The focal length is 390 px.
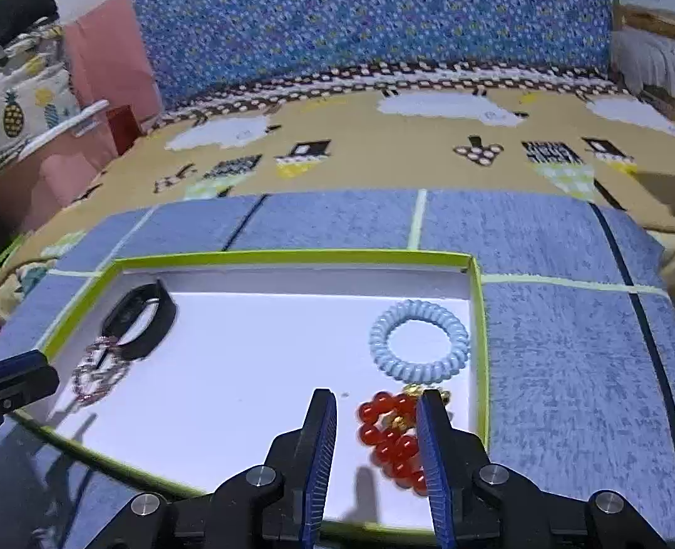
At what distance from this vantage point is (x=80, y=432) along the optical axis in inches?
7.58

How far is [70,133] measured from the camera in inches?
34.22

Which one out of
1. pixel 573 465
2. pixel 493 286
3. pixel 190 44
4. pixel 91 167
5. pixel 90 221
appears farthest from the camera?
pixel 190 44

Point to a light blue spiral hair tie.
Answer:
(419,337)

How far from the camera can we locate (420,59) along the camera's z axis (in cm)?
113.3

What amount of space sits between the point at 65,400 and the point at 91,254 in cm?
21.5

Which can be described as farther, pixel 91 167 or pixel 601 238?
pixel 91 167

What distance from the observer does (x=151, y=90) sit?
1.294m

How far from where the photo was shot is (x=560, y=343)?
184mm

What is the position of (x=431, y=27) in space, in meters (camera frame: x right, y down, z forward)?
(0.283, -0.817, 1.053)

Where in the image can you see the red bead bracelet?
(391, 440)

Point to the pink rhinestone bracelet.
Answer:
(93, 372)

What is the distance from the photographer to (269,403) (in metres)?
0.193

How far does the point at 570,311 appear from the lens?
0.658 ft

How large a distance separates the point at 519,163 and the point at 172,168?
0.667 metres

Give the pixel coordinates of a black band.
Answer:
(141,316)

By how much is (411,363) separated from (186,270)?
6.92 inches

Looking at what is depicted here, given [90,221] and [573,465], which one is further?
[90,221]

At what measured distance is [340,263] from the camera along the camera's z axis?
0.236 meters

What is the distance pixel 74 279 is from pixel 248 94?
1018 millimetres

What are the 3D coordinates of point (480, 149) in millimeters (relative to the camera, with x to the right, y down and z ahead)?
(228, -208, 576)
